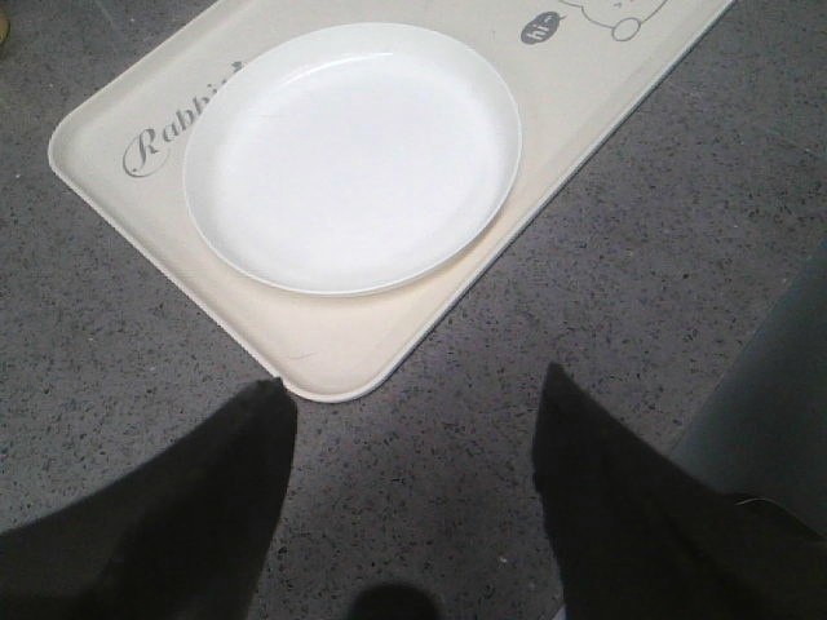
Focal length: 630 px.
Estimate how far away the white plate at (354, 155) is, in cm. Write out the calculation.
True size ~ 18.4 cm
Edge pixels: (188, 200), (519, 118)
Size in pixels = sqrt((519 - 188)**2 + (200 - 118)**2) = 341 px
Depth = focal length * true size / size in pixels = 630 * 18.4 / 341 = 34.0 cm
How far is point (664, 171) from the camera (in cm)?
33.7
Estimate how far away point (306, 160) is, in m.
0.364
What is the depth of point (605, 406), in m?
0.283
